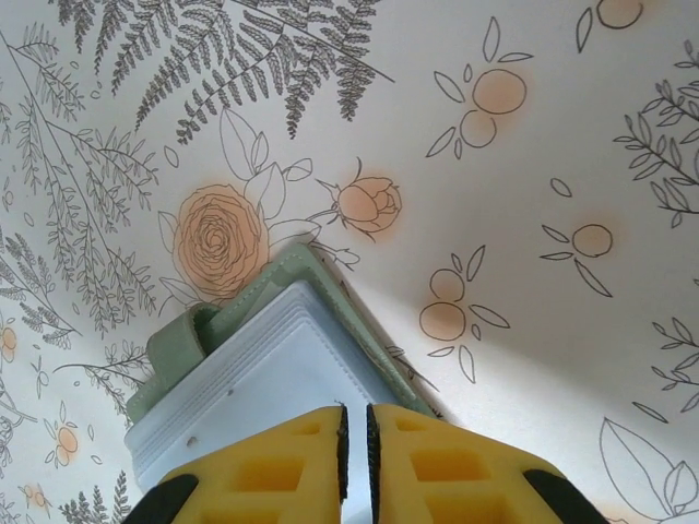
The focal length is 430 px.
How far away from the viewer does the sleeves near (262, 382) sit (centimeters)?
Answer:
The camera is 13.3 centimeters from the sleeves near (262, 382).
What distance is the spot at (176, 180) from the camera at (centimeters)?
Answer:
Around 15.2 centimeters.
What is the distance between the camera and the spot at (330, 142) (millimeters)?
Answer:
Roughly 126 millimeters from the viewpoint.
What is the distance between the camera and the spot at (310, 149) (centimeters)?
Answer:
The camera is 12.9 centimeters from the spot at (310, 149).
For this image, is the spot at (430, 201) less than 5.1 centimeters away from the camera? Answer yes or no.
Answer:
No.
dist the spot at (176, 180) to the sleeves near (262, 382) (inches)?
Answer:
Best guess: 3.1 inches.
